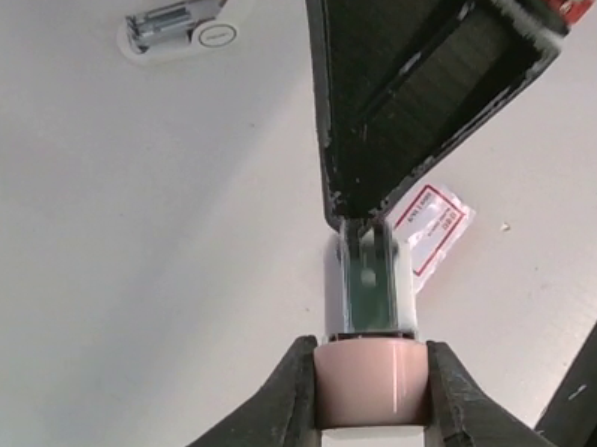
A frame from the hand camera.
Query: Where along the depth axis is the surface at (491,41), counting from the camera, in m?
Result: The camera is 0.161m from the surface at (491,41).
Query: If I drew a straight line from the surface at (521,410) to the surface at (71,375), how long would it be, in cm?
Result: My estimate is 23.4cm.
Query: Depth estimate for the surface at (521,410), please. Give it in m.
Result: About 0.324m from the camera.
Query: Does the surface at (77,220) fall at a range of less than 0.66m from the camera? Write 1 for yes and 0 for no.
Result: 1
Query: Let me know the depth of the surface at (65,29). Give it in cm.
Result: About 38.9cm from the camera.
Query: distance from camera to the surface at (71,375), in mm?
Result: Approximately 340mm.
